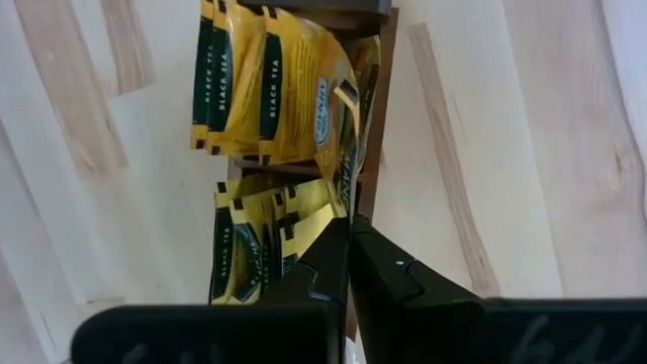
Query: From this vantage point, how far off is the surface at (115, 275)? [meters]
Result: The camera is 0.251m from the surface at (115, 275).
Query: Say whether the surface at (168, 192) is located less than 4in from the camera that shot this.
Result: Nope
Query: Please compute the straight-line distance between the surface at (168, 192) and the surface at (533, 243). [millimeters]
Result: Straight line: 249mm.
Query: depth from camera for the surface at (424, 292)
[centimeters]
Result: Roughly 6.1cm.
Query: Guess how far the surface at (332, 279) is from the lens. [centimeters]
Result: Approximately 6.6cm.
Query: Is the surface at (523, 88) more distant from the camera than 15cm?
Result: Yep
